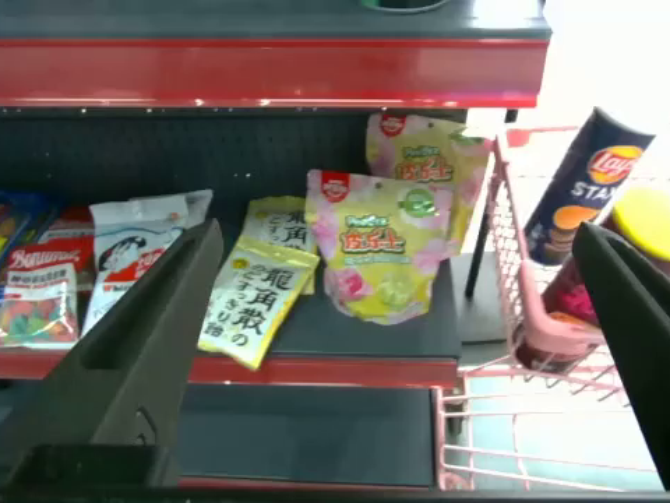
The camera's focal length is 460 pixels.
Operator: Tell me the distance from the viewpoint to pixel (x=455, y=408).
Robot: 98.3cm.
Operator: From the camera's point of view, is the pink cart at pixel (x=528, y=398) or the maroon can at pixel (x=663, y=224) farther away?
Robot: The pink cart.
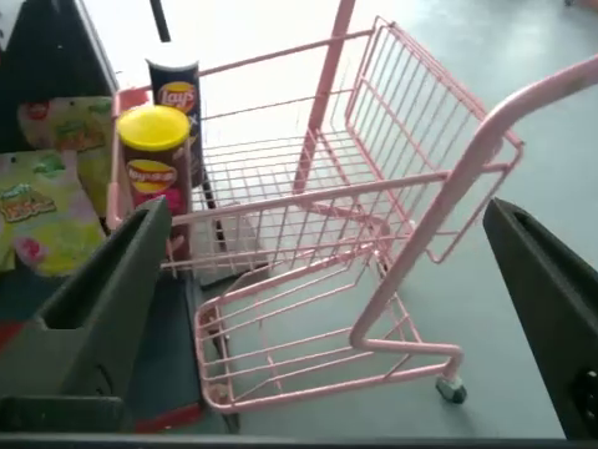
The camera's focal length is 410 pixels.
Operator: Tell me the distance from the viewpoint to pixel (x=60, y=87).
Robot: 67.1cm.
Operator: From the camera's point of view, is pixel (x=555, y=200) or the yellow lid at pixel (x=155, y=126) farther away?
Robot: Pixel (x=555, y=200).
